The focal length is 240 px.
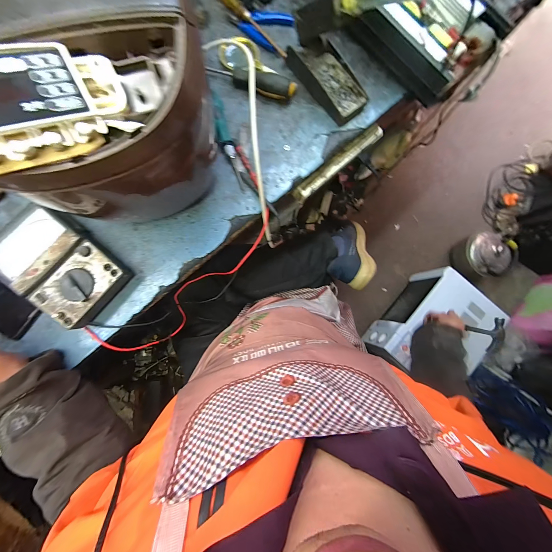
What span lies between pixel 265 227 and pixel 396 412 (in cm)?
33.3

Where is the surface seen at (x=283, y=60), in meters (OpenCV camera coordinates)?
(0.013, -0.405, 0.448)

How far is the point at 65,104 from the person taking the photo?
173 mm

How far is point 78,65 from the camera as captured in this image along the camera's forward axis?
0.175 metres

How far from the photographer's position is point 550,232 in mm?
1206

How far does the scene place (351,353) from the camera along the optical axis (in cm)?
32.4

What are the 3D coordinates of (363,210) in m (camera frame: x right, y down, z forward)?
(0.488, -0.364, 1.326)

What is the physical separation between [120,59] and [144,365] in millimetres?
1162

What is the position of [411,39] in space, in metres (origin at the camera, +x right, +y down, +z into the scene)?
(0.226, -0.394, 0.397)

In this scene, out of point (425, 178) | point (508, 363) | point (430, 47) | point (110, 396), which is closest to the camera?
point (430, 47)

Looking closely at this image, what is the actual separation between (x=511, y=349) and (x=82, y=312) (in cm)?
169.5

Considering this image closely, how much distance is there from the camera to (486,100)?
1.431 metres

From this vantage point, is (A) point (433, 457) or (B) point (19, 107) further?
(A) point (433, 457)

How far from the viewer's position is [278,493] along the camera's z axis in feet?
0.524

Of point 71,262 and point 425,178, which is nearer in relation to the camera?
point 71,262

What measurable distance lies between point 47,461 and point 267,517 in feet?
1.107

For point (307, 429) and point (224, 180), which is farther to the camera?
point (224, 180)

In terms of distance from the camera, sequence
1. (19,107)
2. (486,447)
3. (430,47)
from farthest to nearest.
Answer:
1. (430,47)
2. (486,447)
3. (19,107)

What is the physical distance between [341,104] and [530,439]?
1.359 meters

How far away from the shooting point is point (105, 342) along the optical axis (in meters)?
0.381

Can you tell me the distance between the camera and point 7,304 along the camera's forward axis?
15.88 inches

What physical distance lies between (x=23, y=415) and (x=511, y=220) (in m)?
2.050

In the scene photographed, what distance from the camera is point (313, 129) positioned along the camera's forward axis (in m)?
0.442
